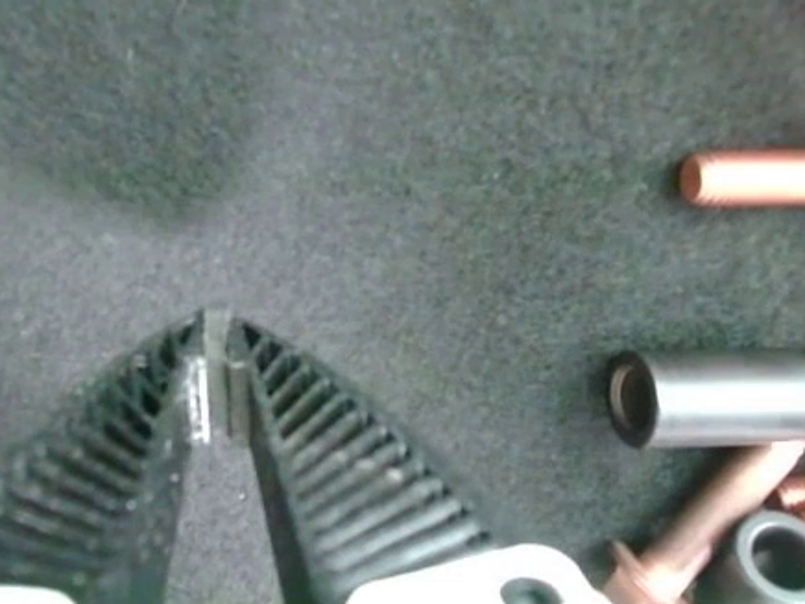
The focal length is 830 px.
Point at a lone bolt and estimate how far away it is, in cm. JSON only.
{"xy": [796, 178], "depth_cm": 15.1}
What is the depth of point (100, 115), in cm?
14.4
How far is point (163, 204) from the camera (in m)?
0.150
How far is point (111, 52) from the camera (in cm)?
14.1
